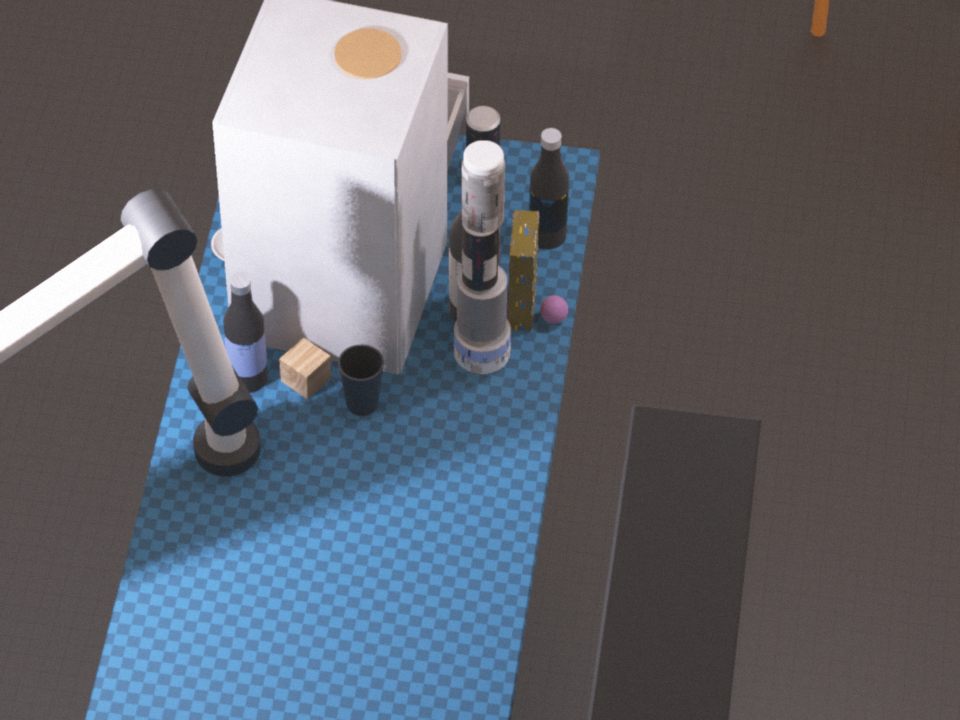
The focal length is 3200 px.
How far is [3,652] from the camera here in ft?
17.723

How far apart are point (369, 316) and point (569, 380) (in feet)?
3.566

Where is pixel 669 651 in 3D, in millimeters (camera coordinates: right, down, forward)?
(221, 340, 3734)

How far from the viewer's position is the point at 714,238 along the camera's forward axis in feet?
19.629

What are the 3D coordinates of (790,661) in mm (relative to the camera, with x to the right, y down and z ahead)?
(525, 509, 5405)

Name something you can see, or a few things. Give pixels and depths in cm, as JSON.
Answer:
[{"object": "can", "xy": [482, 310], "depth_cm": 471.8}, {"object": "cup", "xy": [361, 378], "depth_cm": 478.9}]

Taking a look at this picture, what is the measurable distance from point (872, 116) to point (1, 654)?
6.555 ft

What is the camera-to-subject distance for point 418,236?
474.1 centimetres

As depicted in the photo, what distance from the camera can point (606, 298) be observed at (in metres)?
5.891

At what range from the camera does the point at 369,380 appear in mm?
4704

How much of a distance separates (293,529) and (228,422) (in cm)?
18.5

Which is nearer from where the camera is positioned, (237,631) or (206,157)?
(237,631)

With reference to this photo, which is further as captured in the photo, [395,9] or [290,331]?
[395,9]

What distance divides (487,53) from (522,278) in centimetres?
155.9

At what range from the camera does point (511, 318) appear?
4.866m

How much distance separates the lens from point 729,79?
623.5 centimetres

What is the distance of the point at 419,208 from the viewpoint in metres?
4.702

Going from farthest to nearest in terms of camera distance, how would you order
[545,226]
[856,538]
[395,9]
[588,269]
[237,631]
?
[395,9], [588,269], [856,538], [545,226], [237,631]
